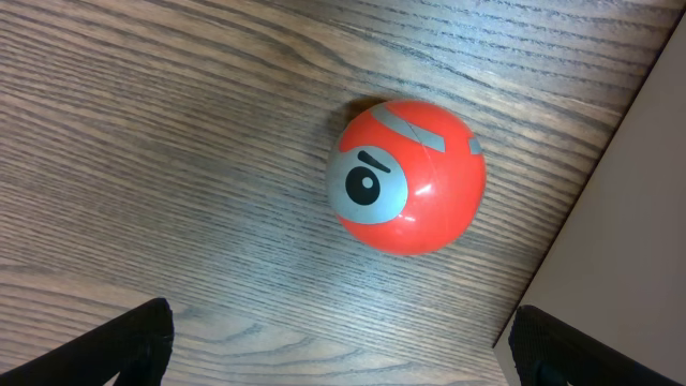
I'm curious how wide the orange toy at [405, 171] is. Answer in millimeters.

53 millimetres

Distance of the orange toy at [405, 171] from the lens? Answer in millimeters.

107 millimetres

